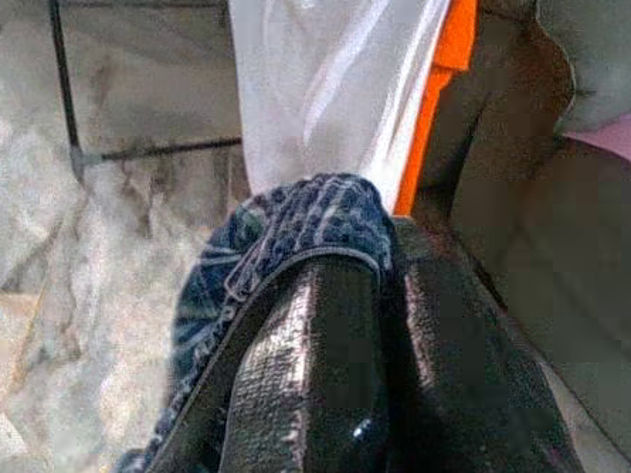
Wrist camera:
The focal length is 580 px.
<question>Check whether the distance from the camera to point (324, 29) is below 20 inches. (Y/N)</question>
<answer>N.</answer>
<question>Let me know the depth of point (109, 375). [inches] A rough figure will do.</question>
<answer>Estimated at 35 inches.</answer>
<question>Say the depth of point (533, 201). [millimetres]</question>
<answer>I'd say 947 millimetres.</answer>
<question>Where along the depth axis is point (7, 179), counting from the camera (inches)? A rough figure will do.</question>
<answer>Point (7, 179) sits about 43 inches away.</answer>
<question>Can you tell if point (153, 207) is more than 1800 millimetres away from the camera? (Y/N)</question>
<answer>N.</answer>
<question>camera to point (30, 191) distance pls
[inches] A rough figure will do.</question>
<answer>It's 43 inches away.</answer>
